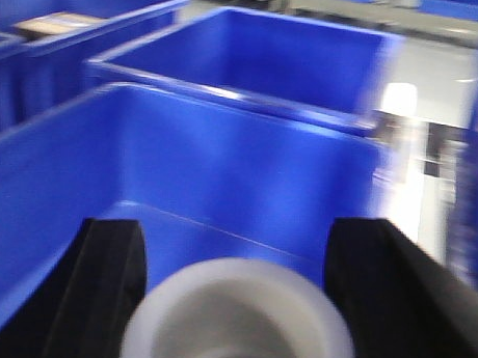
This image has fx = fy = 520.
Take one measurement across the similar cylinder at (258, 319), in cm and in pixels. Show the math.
Real span: about 3.9 cm
Edges: (131, 319), (342, 319)
Apparent span = 342 - 131 = 211 px
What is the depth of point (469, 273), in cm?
61.9
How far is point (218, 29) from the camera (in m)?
0.94
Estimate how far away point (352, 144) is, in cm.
53.5
